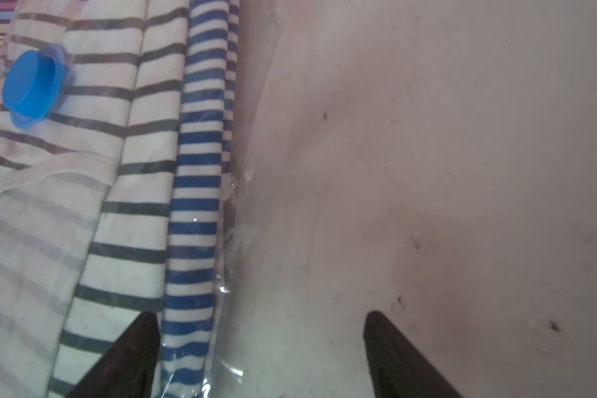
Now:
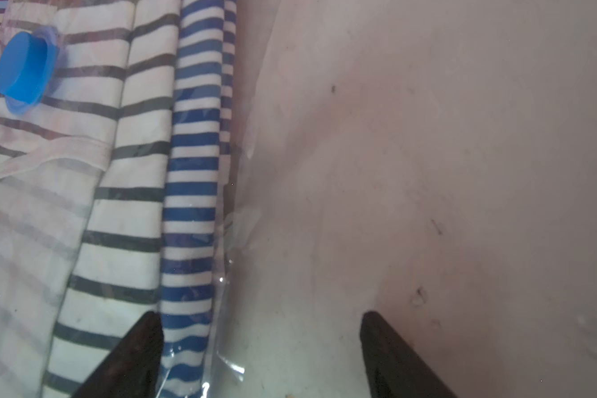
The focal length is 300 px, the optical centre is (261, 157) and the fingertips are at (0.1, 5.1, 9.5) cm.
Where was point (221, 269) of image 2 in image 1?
[221, 279]
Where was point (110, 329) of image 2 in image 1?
[117, 336]
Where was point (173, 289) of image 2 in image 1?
[177, 298]
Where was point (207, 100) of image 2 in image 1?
[211, 123]
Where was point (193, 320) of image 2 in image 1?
[196, 326]
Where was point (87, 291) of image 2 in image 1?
[94, 300]
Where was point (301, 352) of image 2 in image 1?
[294, 356]
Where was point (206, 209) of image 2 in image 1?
[209, 224]
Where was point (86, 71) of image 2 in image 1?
[94, 90]
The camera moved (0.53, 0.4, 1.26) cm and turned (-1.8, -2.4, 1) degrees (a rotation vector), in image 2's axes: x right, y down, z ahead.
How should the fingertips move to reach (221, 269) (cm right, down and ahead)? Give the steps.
Match in image 1: (221, 279)
Lens distortion: small
Corrected for the turn = (221, 279) rotated by (1.8, 2.4, -1) degrees = (236, 268)
Shift in x = 236 - 221 = 15 px
Pixels from centre = 236 - 261 = -25 px
Depth = (focal length * move right - pixels from centre * move ahead) / shift = (300 * 0.53 - (-25) * 1.26) / 15 = (159 - (-31.5)) / 15 = 190.5 / 15 = 12.7 cm
Right of the camera ~ -1.7 cm
Down from the camera ~ 4.4 cm
From the fingertips = (right, down, depth) - fingertips = (-1.7, 4.4, 12.7) - (0.1, 5.1, 9.5) = (-1.8, -0.7, 3.2) cm
Would the fingertips close on that exact spot? no
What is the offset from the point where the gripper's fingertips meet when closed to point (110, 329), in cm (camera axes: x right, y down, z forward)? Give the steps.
Match in image 1: (117, 336)
Lens distortion: small
Corrected for the turn = (117, 336) rotated by (1.8, 2.4, -1) degrees = (137, 323)
Shift in x = 137 - 110 = 27 px
Pixels from centre = 137 - 261 = -124 px
Depth = (focal length * move right - pixels from centre * move ahead) / shift = (300 * 0.53 - (-124) * 1.26) / 27 = (159 - (-156.24)) / 27 = 315.24 / 27 = 11.7 cm
Right of the camera ~ -5.9 cm
Down from the camera ~ 6.3 cm
From the fingertips = (right, down, depth) - fingertips = (-5.9, 6.3, 11.7) - (0.1, 5.1, 9.5) = (-6.0, 1.2, 2.2) cm
Would the fingertips close on that exact spot? no
